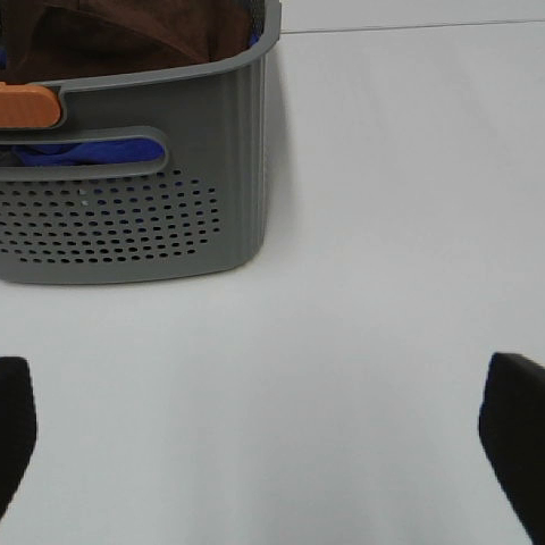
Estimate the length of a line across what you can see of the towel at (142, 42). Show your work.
Physical size ≈ 21.3 cm
Endpoints: (5, 42), (249, 42)
Apparent size = 249 − 5 = 244 px
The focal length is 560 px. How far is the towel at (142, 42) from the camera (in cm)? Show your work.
Distance from the camera = focal length × physical size ÷ apparent size = 560 × 21.3 ÷ 244 = 48.9 cm
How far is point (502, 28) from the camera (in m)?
0.68
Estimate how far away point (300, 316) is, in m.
0.42
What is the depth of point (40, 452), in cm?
36.2
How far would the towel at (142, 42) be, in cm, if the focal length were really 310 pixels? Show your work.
Distance from the camera = focal length × physical size ÷ apparent size = 310 × 21.3 ÷ 244 = 27.1 cm
